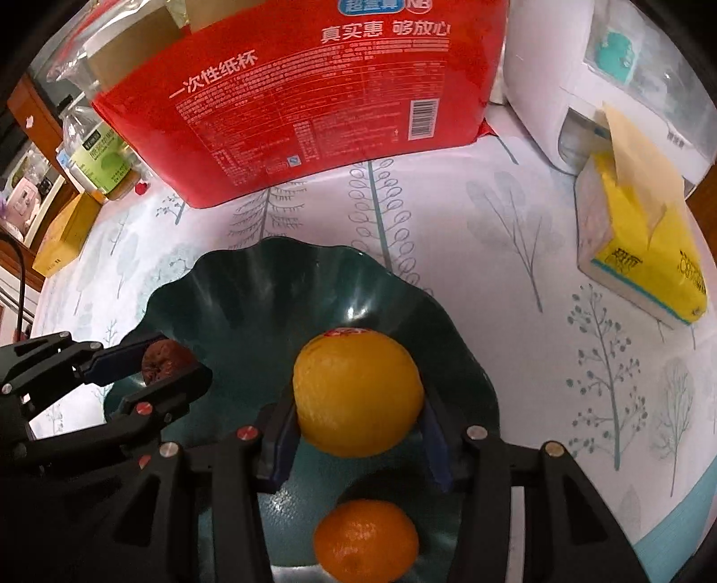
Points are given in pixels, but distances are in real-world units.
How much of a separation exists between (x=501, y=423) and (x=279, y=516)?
0.13 m

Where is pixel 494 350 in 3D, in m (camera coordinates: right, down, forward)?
(0.074, 0.023, 0.136)

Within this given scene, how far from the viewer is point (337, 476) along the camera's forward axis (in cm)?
11.6

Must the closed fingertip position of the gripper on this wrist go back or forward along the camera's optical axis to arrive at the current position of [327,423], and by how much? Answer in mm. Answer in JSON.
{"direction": "back", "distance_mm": 41}

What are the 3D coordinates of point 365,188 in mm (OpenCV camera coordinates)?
(5, -88, 188)

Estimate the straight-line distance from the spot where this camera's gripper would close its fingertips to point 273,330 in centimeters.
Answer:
5.7

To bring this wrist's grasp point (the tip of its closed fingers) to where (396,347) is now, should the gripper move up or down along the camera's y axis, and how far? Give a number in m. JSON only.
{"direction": "up", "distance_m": 0.022}

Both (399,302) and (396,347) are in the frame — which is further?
(399,302)

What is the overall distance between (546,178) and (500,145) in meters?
0.05

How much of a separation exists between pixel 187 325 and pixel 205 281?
0.03 m

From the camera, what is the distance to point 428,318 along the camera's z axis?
0.12 m

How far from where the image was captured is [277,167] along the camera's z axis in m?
0.18

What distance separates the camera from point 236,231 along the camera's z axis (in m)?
0.19

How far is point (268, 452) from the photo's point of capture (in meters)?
0.07

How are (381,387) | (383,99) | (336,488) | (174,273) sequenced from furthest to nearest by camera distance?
(174,273) → (383,99) → (336,488) → (381,387)

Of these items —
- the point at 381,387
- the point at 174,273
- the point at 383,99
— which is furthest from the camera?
the point at 174,273

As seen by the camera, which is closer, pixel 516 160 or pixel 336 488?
pixel 336 488

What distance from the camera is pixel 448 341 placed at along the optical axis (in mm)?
117

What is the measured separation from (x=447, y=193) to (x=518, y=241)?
0.200 ft

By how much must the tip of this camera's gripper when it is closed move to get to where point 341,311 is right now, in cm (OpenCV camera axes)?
(-1.0, -3.5, 0.9)

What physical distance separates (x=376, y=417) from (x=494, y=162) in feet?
0.72

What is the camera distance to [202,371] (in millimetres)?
118

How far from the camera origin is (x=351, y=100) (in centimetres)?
13.6

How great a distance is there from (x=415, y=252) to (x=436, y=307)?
0.06 m

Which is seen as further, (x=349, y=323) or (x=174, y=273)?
(x=174, y=273)

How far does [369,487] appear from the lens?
0.11 meters

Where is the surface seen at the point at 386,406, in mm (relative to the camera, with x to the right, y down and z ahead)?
(9, 33, 89)
